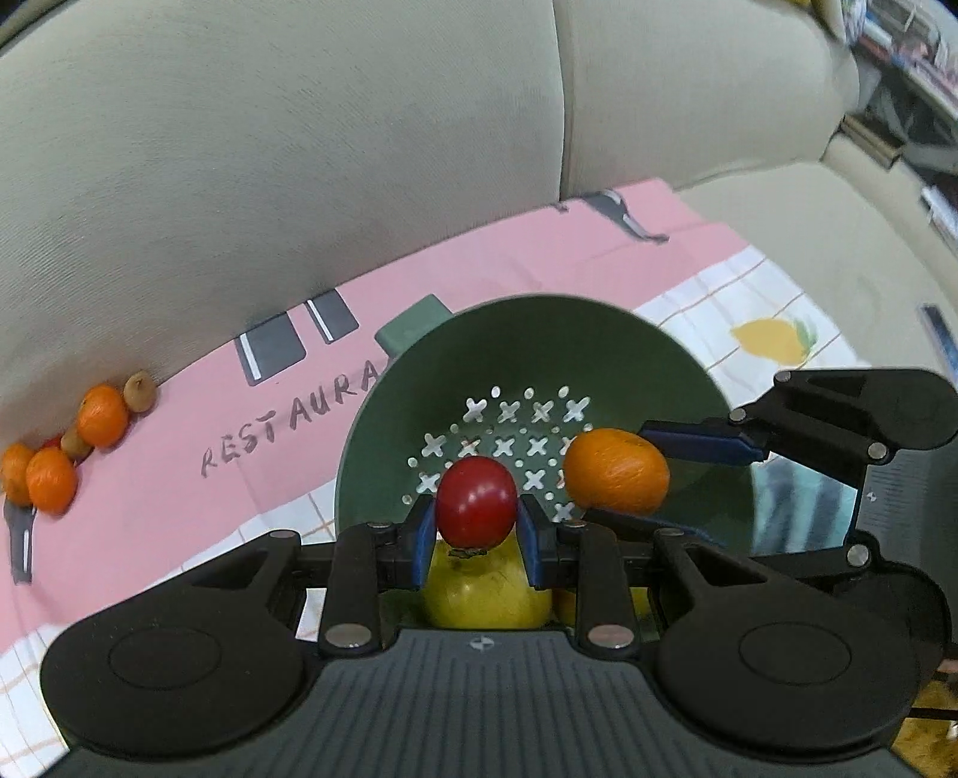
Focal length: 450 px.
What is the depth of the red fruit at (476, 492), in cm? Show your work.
Actual size ≈ 3.1 cm
Endpoints: (474, 548), (478, 456)
Size in pixels = √((478 − 474)² + (548 − 456)²) = 92 px
Depth = focal length × actual size ÷ size in pixels = 450 × 3.1 ÷ 92 = 15.2 cm
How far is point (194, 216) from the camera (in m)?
0.22
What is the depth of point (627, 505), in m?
0.17
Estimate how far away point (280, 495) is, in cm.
22.7
